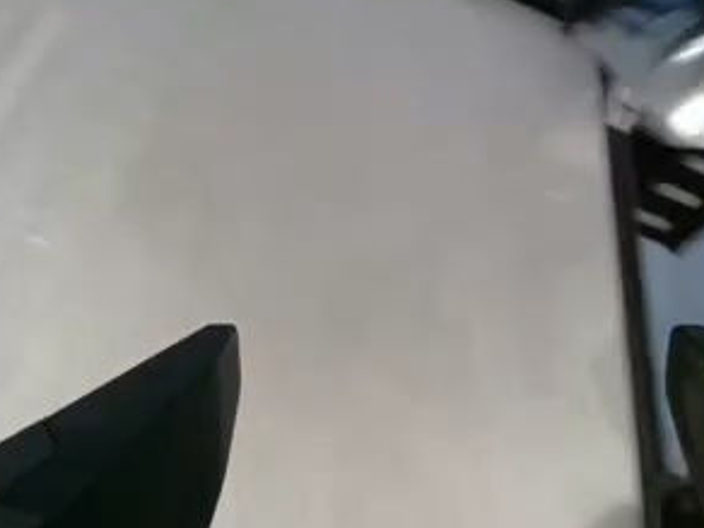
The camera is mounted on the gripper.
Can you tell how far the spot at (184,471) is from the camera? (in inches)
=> 3.5 in.
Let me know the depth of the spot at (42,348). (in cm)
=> 33.4 cm.
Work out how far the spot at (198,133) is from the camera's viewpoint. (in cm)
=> 42.8 cm.
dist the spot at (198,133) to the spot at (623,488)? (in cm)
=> 29.5 cm.
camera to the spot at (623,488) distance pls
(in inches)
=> 16.1 in.
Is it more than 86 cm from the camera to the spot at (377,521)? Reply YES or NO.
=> NO.
